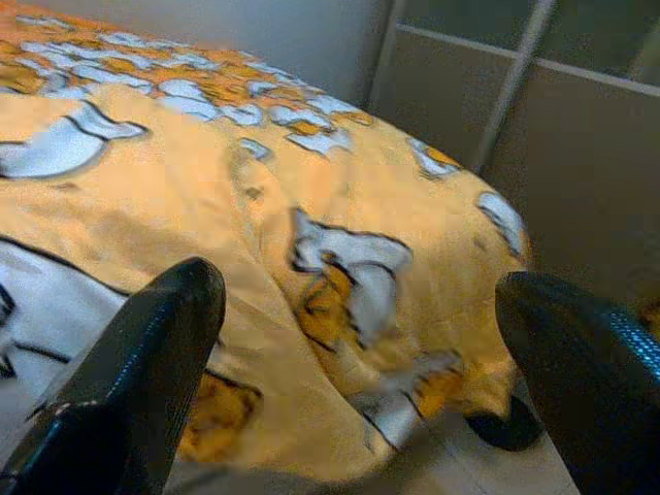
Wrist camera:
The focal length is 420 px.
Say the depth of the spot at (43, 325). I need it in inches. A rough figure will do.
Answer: 13 in
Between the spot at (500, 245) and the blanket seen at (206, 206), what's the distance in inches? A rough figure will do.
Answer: 18 in
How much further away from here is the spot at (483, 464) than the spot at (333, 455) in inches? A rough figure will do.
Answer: 17 in
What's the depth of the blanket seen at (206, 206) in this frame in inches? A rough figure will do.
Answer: 16 in
